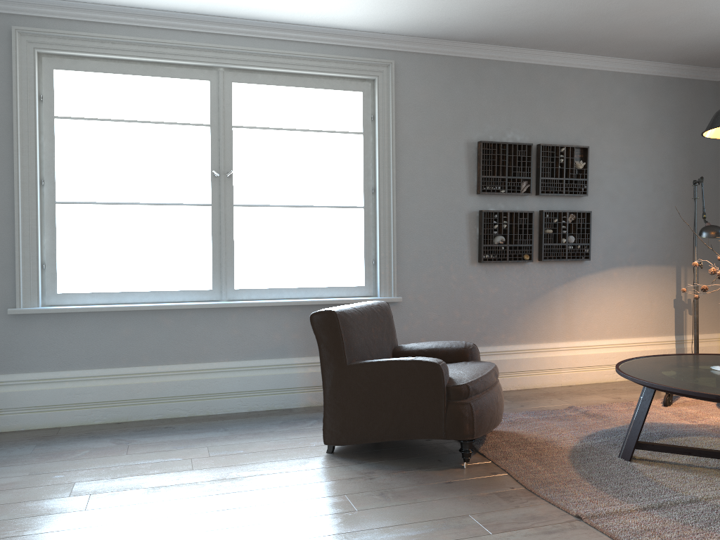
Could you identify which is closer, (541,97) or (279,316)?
(279,316)

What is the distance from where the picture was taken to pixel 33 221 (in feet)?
13.1

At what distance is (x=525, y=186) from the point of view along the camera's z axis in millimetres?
5077

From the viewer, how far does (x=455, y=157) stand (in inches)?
193

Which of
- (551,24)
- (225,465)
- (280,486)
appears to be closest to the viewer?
(280,486)

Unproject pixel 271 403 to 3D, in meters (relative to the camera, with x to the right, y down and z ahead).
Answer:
(-0.63, 0.98, 4.44)

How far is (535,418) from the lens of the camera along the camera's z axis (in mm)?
4012

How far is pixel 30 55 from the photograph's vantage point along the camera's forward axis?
13.1ft

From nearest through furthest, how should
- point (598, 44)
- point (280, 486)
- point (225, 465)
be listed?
point (280, 486)
point (225, 465)
point (598, 44)

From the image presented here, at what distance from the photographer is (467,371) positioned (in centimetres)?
336

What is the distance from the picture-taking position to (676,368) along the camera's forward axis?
3.20 metres

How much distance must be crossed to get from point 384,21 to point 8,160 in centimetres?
267

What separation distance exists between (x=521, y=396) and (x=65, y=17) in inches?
164

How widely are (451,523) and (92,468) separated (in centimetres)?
188

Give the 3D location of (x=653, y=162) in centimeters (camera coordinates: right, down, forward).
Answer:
(257, -91, 547)

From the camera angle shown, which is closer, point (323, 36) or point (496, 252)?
point (323, 36)

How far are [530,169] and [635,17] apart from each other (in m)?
1.29

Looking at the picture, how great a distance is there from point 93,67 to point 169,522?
9.94 ft

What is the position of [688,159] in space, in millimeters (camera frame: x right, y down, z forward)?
(2935, -948, 5579)

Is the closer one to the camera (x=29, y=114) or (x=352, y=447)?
(x=352, y=447)

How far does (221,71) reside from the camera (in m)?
4.39

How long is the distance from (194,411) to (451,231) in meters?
2.33

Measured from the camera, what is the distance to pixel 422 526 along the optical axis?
97.1 inches
